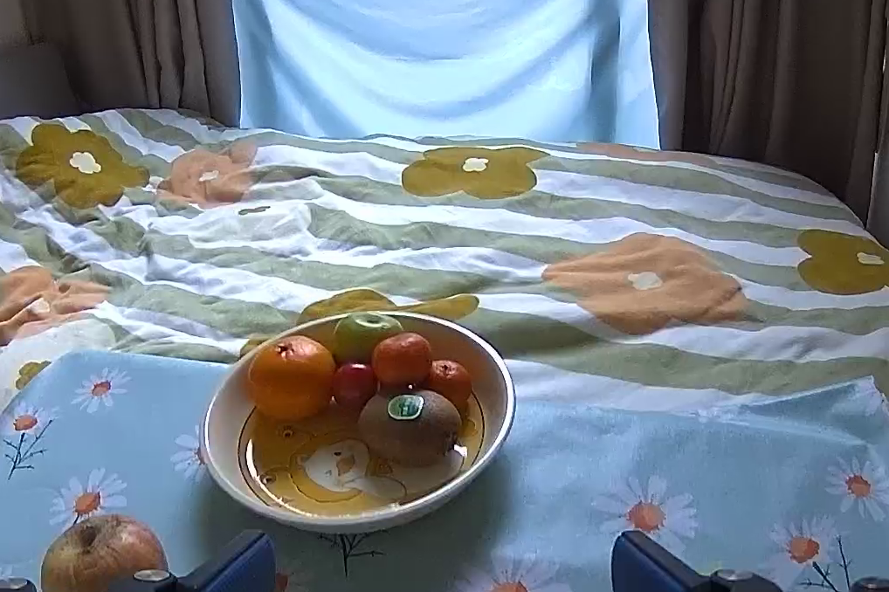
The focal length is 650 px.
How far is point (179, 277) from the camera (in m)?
1.022
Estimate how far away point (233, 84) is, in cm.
161.7
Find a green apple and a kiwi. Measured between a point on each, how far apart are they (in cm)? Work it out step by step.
Green apple: at (359, 332), depth ~ 43.5 cm
Kiwi: at (412, 430), depth ~ 38.1 cm
Offset in the image plane ~ 7.3 cm
Depth offset = 43.5 - 38.1 = 5.4 cm
Distance = sqrt(offset in the image plane**2 + depth offset**2) = sqrt(7.3**2 + 5.4**2) = 9.1 cm
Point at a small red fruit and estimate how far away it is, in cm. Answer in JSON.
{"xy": [354, 383], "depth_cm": 41.6}
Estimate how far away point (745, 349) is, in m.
0.751
